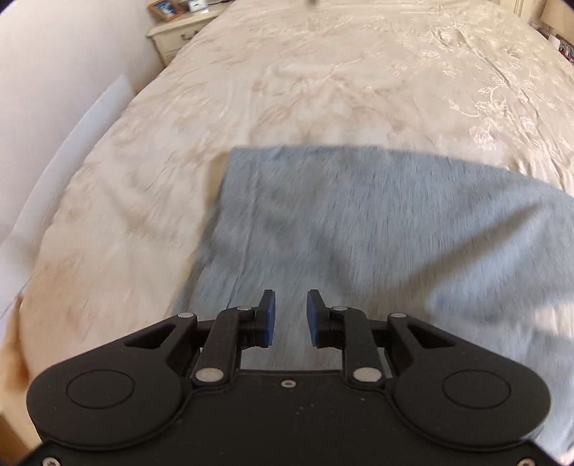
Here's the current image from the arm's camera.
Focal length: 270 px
- camera to the pale nightstand at pixel (179,34) distance pls
A rough figure will do.
- 112 centimetres
- What's the z-distance of pixel (306,33) from the camera? A rough figure will do.
- 53 centimetres
- Distance from camera to pixel (202,56) minus distance to pixel (454,170): what is it? A rough figure will do.
- 25 centimetres
- Between pixel (506,126) and pixel (100,269), what's closest to the camera?
- Pixel (100,269)
- please estimate depth for pixel (424,332)
A rough figure will do.
- 8 centimetres
- how far away is pixel (257,194) from the camera in this shot
A rough figure will do.
- 29 centimetres
- Can you measure pixel (306,33) to the pale nightstand at pixel (179,34)? A rough figure will do.
- 110 centimetres
- how far is it pixel (100,269) to pixel (424,332)
A rough figure will do.
- 33 centimetres
